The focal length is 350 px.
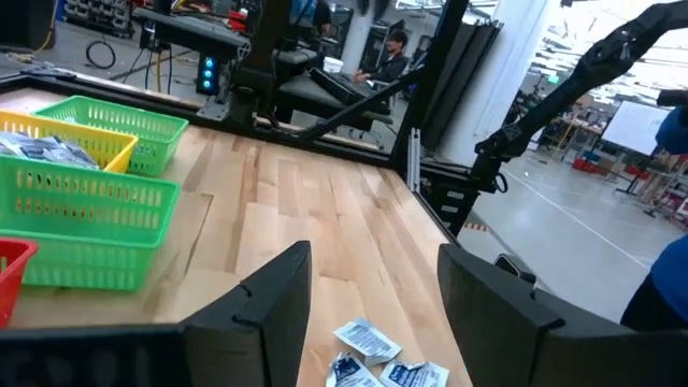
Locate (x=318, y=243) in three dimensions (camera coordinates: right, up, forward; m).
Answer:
(-0.035, -0.059, 0.437)

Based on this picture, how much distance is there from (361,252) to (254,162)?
26.7 centimetres

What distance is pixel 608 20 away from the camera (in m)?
2.962

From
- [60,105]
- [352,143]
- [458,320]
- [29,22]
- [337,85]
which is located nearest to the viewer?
[458,320]

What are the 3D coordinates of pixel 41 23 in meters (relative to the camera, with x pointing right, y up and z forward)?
(-2.566, 1.458, 2.898)

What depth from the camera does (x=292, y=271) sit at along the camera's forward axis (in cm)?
8.3

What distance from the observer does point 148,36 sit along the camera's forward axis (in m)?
0.991

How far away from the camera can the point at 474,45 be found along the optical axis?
10.987 ft

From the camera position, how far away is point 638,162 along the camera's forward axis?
3.434m

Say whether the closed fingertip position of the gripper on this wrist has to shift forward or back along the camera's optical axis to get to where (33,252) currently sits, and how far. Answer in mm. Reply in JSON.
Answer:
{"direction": "forward", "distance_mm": 113}

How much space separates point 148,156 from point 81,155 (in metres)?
0.081

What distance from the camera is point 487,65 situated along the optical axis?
333.9cm

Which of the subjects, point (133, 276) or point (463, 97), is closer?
point (133, 276)

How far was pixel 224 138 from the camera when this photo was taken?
0.656 m

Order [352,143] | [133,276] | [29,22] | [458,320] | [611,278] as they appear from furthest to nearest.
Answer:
[29,22], [611,278], [352,143], [133,276], [458,320]

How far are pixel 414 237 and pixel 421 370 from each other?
24.7 centimetres

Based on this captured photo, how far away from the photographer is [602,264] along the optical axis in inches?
92.86

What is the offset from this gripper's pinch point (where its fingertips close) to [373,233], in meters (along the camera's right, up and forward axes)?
(0.028, -0.034, 0.393)

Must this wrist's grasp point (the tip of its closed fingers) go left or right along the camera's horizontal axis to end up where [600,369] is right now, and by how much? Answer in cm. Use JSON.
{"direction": "right", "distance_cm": 2.5}

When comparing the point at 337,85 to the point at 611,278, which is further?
the point at 611,278

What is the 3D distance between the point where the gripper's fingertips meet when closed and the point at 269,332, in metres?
0.052

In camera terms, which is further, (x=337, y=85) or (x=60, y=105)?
(x=337, y=85)

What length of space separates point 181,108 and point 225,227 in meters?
0.418

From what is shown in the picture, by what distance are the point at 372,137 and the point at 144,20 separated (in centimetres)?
70.7

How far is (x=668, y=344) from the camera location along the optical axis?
39 mm

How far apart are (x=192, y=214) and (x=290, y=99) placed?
662mm

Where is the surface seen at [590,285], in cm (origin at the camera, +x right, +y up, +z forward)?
(148.9, -54.2, 210.4)
